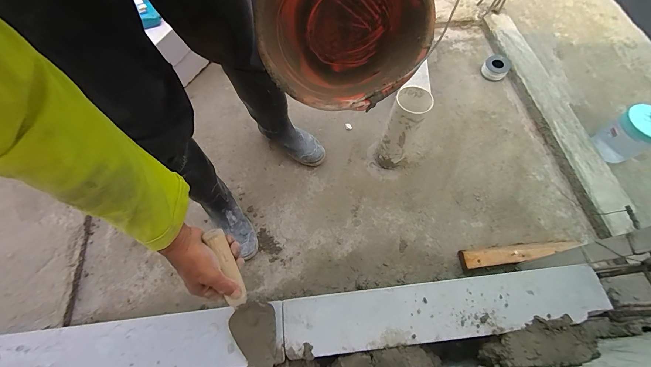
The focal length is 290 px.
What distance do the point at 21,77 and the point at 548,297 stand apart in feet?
2.49

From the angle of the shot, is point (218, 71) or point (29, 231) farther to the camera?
point (218, 71)

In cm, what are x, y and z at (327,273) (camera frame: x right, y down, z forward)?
(0.5, 24.3, 78.9)

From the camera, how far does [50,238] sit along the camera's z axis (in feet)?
2.59

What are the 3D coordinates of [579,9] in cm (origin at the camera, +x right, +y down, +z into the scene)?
(110.5, -75.5, 126.7)

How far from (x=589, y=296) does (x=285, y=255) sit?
65.5 cm

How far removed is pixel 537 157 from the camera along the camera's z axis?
93.9cm

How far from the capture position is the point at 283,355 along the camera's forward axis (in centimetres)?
51.0

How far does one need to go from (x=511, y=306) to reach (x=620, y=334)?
1.336ft

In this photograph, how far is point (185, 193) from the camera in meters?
0.40

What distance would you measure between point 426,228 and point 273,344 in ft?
1.75

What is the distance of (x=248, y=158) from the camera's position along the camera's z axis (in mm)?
941

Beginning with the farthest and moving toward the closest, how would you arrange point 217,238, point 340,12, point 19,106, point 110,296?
point 110,296 > point 340,12 > point 217,238 > point 19,106

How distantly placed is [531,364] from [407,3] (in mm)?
624

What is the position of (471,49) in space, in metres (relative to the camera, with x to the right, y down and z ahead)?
(0.581, -0.531, 1.157)

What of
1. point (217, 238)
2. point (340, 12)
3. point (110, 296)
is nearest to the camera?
point (217, 238)

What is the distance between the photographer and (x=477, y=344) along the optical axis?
2.048ft

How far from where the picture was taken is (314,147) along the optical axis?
2.987 feet

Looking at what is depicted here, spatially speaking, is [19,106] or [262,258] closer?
[19,106]

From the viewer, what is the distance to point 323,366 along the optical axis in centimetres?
55.7

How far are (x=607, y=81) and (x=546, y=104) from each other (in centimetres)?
32.7

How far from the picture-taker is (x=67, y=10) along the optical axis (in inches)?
14.56

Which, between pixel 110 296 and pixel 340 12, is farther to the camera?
pixel 110 296
